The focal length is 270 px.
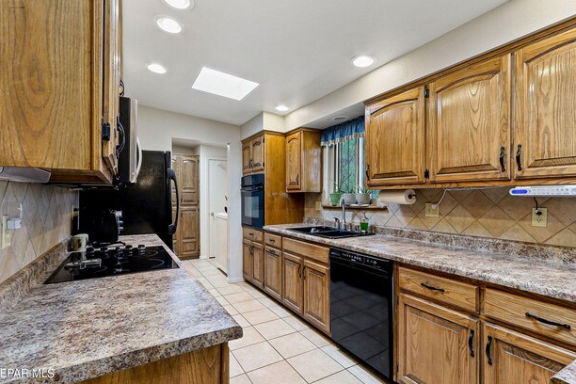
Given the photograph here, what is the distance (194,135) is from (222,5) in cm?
243

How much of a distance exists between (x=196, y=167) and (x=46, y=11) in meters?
4.82

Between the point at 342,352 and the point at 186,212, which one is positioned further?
the point at 186,212

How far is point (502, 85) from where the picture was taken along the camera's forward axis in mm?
1534

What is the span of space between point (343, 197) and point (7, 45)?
2.63 m

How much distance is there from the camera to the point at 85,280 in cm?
121

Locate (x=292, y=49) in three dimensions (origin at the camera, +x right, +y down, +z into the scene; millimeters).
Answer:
(33, -1097, 2074)

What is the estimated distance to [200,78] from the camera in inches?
107

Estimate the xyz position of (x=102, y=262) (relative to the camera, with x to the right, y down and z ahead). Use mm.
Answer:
(-1080, 407, 1582)

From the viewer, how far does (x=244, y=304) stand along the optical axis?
3167mm

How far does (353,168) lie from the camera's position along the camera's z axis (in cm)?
304

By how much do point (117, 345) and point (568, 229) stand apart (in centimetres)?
216

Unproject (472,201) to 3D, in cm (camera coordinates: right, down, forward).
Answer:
(131, 7, 192)

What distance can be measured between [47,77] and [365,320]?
6.87 ft

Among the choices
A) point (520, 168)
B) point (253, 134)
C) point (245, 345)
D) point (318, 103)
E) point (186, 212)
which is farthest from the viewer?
point (186, 212)

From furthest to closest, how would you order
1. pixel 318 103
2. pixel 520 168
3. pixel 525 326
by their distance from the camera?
pixel 318 103 > pixel 520 168 > pixel 525 326

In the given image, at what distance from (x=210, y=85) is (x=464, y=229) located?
8.90 feet

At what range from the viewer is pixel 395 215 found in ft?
8.16

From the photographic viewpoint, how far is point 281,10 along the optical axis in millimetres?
1654

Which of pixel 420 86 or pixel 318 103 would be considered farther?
pixel 318 103

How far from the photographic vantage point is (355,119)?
2961mm

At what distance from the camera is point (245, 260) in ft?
12.9

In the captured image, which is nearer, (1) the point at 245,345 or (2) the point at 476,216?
(2) the point at 476,216
